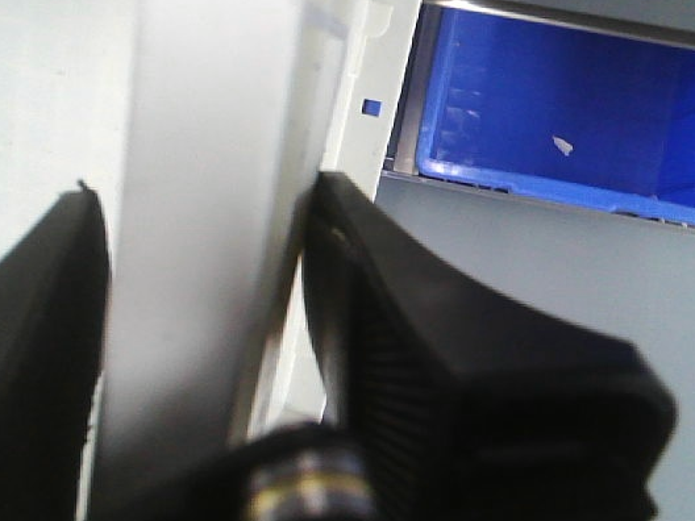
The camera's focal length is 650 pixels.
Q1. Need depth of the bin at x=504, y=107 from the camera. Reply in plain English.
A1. Depth: 89.0 cm.

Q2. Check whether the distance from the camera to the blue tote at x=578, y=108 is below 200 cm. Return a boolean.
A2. true

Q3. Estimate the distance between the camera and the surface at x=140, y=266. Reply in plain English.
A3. 8.7 cm or so.

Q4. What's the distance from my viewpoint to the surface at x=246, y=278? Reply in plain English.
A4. 9.0 cm, roughly.

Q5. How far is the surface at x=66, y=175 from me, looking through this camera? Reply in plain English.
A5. Close to 30.2 cm.

